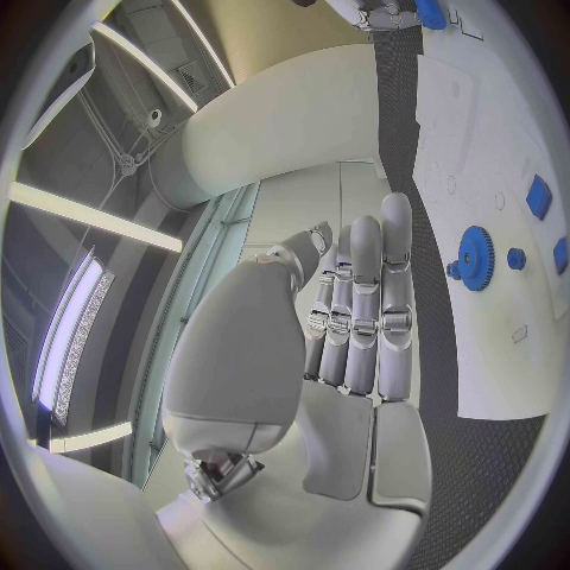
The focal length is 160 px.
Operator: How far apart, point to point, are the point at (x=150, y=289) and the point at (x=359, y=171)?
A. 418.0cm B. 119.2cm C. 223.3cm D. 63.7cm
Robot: C
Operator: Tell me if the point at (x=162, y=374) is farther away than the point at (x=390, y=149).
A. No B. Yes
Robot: B
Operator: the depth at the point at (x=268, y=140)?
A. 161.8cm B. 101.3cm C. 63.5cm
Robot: B
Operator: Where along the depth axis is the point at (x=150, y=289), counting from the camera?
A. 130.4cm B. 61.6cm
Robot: A
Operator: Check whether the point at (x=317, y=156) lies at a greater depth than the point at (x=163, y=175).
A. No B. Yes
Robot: A
